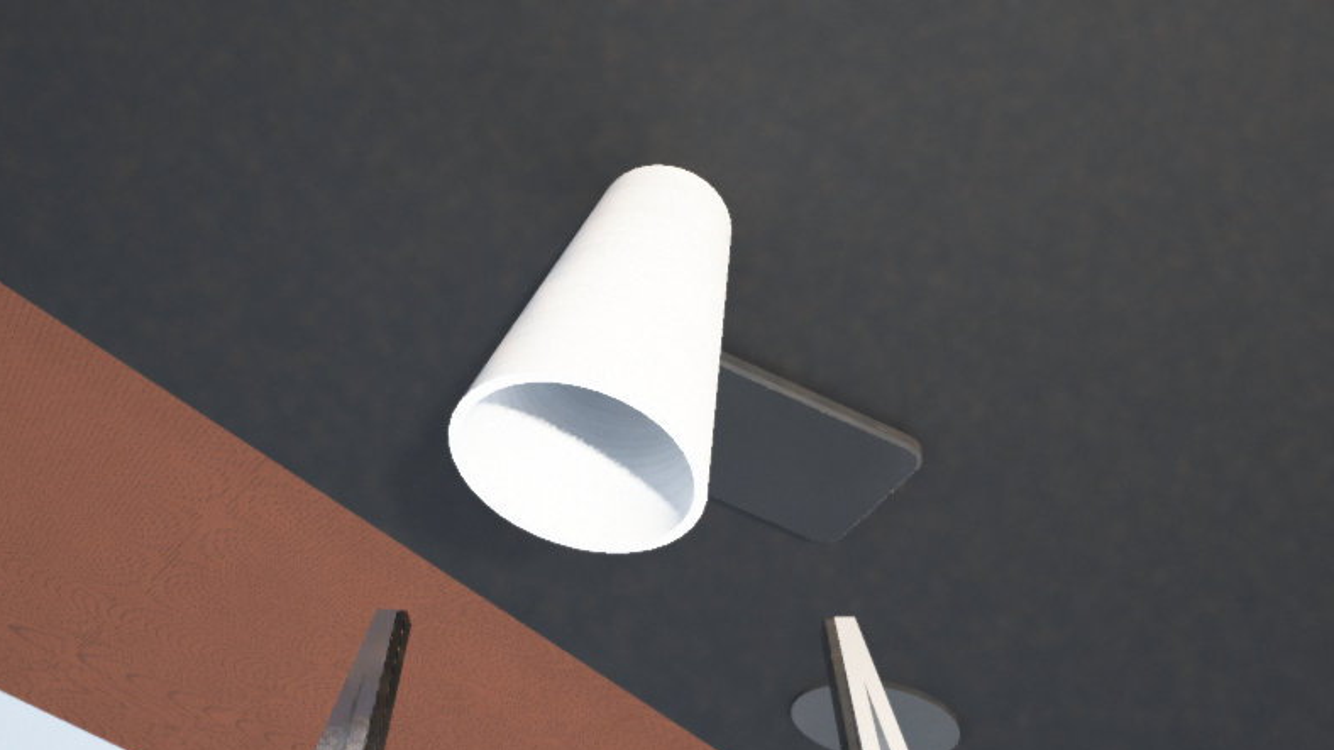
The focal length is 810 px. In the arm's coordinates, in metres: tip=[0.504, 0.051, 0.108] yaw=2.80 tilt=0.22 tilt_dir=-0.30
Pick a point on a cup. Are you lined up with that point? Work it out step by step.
Cup: pixel (622, 344)
Going straight down, the gripper lands at: (748, 129)
Offset right in the picture ≈ -0.017 m
Offset up in the picture ≈ -0.008 m
Picture right, in the arm's axes = (cos(yaw), sin(yaw)) = (cos(2.80), sin(2.80)) = (-0.942, 0.335)
Picture up, in the arm's axes = (-sin(yaw), cos(yaw)) = (-0.335, -0.942)
Move = offset right * picture right + offset up * picture up = -0.017 * (-0.942, 0.335) + (-0.008) * (-0.335, -0.942) = (0.019, 0.002) m
Goal = tip + move = (0.504, 0.051) + (0.019, 0.002) = (0.523, 0.053) m
Length of the move = sqrt(0.019^2 + 0.002^2) = 0.019 m
Lined up (within 0.02 m)? 0.019 < 0.02, so yes
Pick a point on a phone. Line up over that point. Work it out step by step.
Phone: pixel (801, 454)
Going straight down, the gripper lands at: (748, 129)
Offset right in the picture ≈ 0.039 m
Offset up in the picture ≈ -0.134 m
Picture right, in the arm's axes = (cos(yaw), sin(yaw)) = (cos(2.80), sin(2.80)) = (-0.942, 0.335)
Picture up, in the arm's axes = (-sin(yaw), cos(yaw)) = (-0.335, -0.942)
Move = offset right * picture right + offset up * picture up = 0.039 * (-0.942, 0.335) + (-0.134) * (-0.335, -0.942) = (0.008, 0.139) m
Goal = tip + move = (0.504, 0.051) + (0.008, 0.139) = (0.512, 0.190) m
Length of the move = sqrt(0.008^2 + 0.139^2) = 0.139 m
Lined up before the move (within 0.02 m)? 0.139 >= 0.02, so no
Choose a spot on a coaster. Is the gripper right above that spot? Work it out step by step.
Coaster: pixel (909, 706)
Going straight down, the gripper lands at: (748, 129)
Offset right in the picture ≈ 0.134 m
Offset up in the picture ≈ -0.330 m
Picture right, in the arm's axes = (cos(yaw), sin(yaw)) = (cos(2.80), sin(2.80)) = (-0.942, 0.335)
Picture up, in the arm's axes = (-sin(yaw), cos(yaw)) = (-0.335, -0.942)
Move = offset right * picture right + offset up * picture up = 0.134 * (-0.942, 0.335) + (-0.330) * (-0.335, -0.942) = (-0.016, 0.356) m
Goal = tip + move = (0.504, 0.051) + (-0.016, 0.356) = (0.488, 0.407) m
Length of the move = sqrt((-0.016)^2 + 0.356^2) = 0.356 m
Lined up (within 0.02 m)? 0.356 >= 0.02, so no
